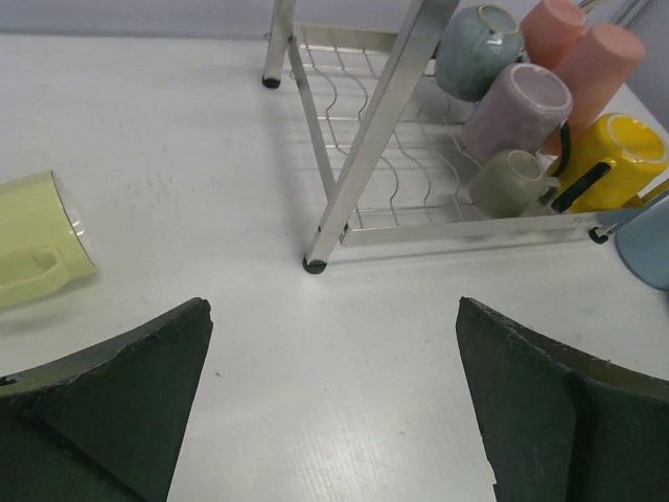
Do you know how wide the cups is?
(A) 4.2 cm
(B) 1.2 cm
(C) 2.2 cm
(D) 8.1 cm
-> (D) 8.1 cm
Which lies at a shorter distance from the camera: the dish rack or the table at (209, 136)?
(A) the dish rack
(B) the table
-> (A) the dish rack
